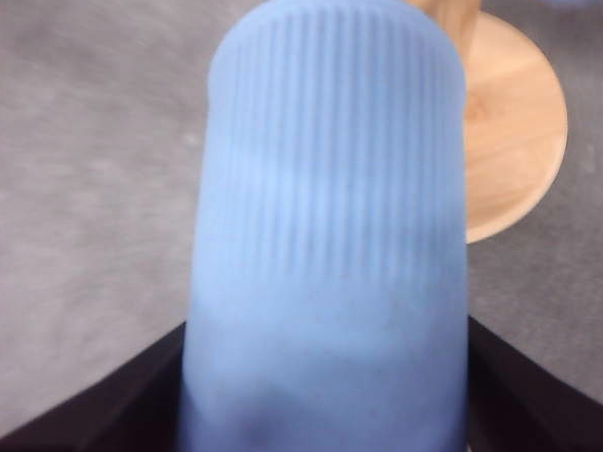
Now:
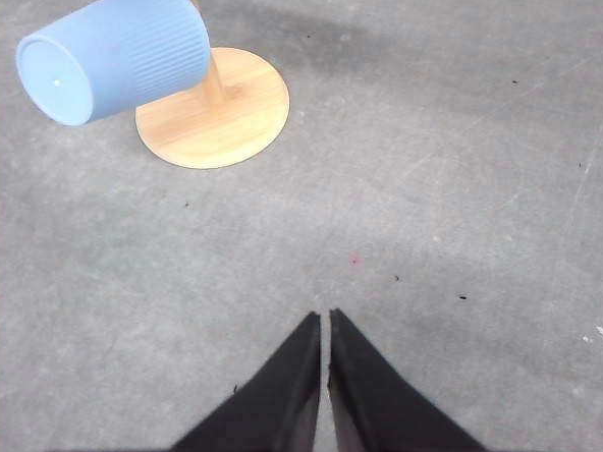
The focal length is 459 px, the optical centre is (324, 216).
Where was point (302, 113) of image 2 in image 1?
[590, 147]
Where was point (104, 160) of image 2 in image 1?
hidden
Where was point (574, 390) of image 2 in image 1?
out of view
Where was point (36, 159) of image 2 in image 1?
[157, 209]
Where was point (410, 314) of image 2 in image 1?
out of view
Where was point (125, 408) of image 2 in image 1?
out of view
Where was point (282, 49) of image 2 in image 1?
[547, 5]
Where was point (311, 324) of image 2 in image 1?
on the gripper
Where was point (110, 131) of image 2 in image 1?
hidden
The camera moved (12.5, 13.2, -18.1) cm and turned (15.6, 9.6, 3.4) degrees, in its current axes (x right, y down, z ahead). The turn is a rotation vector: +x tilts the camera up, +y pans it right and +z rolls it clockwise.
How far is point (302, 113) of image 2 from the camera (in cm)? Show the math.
In image 1: (590, 147)
Lens distortion: small
Without the rotation = (590, 147) rotated by (-15.6, -9.6, -3.4) degrees = (493, 261)
Shift in x = 493 - 302 = 191 px
Pixels from centre = 493 - 324 = 169 px
Depth = (focal length * move right - pixels from centre * move ahead) / shift = (459 * 12.5 - 169 * (-18.1)) / 191 = (5737.5 - (-3058.9)) / 191 = 8796.4 / 191 = 46.1 cm
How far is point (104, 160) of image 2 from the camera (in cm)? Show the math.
In image 1: hidden, so can't triangulate
Depth ~ 43.7 cm
